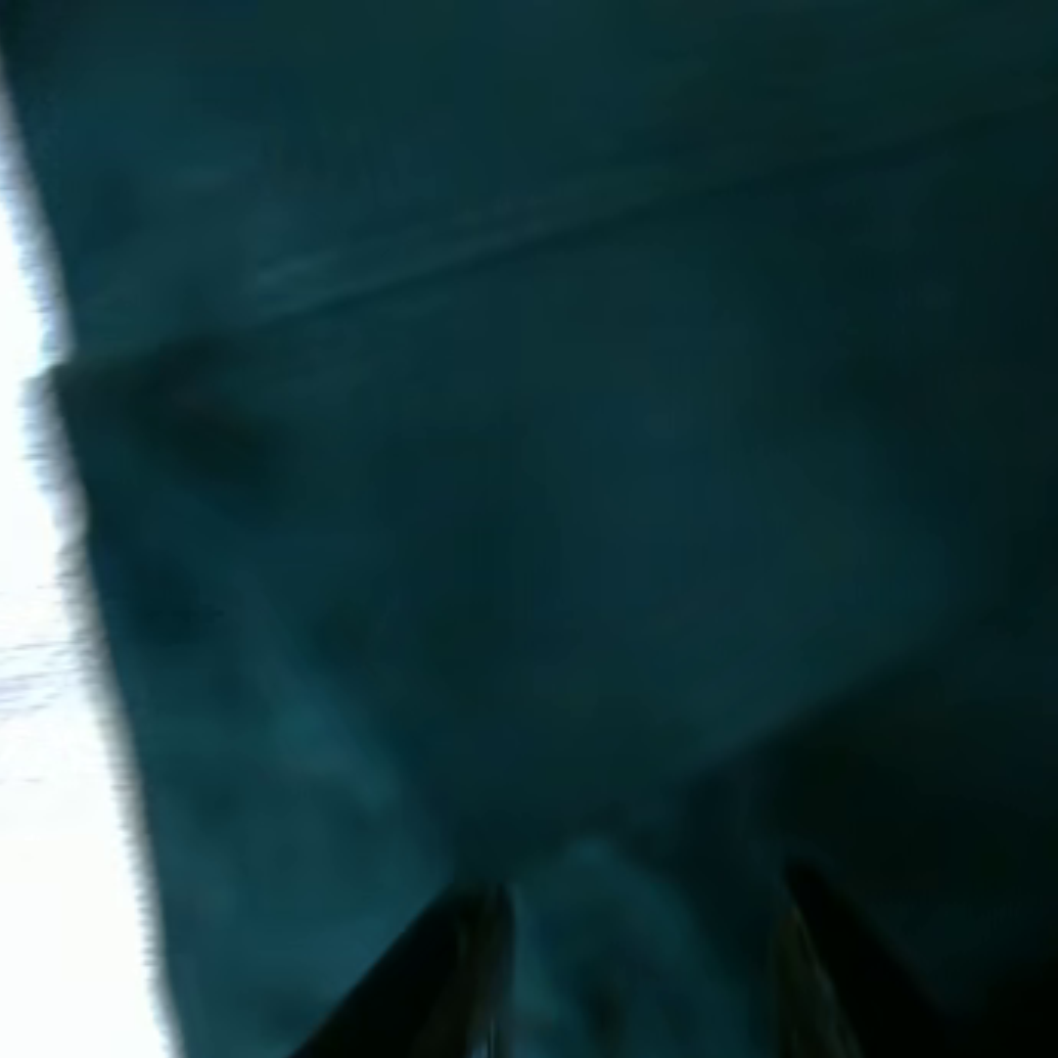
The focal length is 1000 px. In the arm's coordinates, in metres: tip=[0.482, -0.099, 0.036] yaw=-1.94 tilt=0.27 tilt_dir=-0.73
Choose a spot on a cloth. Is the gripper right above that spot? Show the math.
Cloth: at (844, 430)
Where the gripper would land: (613, 726)
Error right in the picture ≈ 0.031 m
Error up in the picture ≈ 0.042 m
Picture right, in the arm's axes = (cos(yaw), sin(yaw)) = (cos(-1.94), sin(-1.94)) = (-0.361, -0.933)
Picture up, in the arm's axes = (-sin(yaw), cos(yaw)) = (0.933, -0.361)
Move = error right * picture right + error up * picture up = 0.031 * (-0.361, -0.933) + 0.042 * (0.933, -0.361) = (0.028, -0.044) m
Target = tip + move = (0.482, -0.099) + (0.028, -0.044) = (0.510, -0.143) m
Distance to move = sqrt(0.028^2 + (-0.044)^2) = 0.052 m
Lined up (within 0.02 m)? 0.052 >= 0.02, so no
